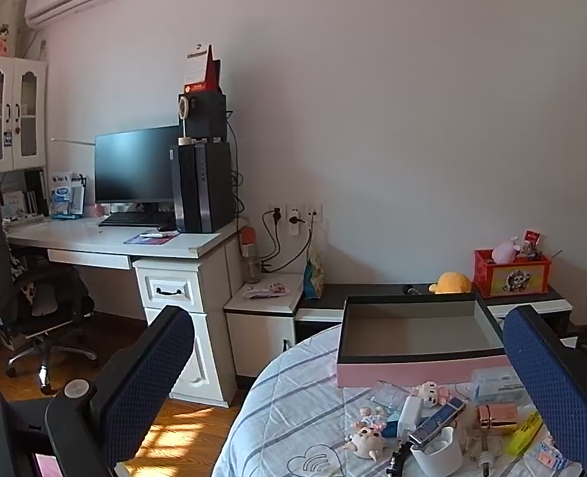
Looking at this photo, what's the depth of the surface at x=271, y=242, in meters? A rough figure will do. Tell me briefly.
Estimated at 1.8 m.
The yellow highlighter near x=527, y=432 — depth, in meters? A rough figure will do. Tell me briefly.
Around 0.4 m.
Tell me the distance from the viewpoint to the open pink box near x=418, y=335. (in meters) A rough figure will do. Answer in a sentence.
Its depth is about 0.7 m.
